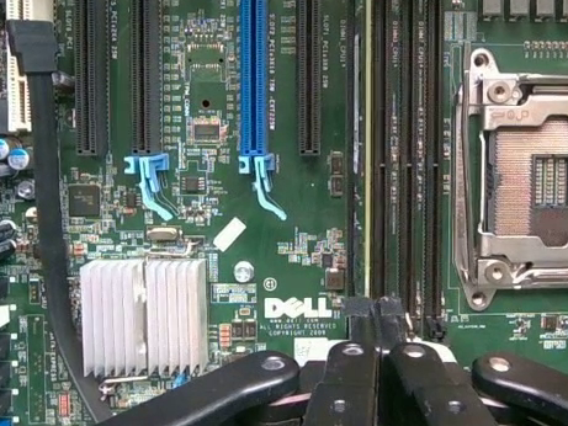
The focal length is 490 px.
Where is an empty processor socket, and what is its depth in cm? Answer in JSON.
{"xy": [551, 171], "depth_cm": 19.0}
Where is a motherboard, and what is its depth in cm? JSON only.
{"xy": [222, 253], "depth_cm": 18.9}
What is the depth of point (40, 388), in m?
0.189
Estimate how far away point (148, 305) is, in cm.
17.9
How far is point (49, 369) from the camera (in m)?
0.189
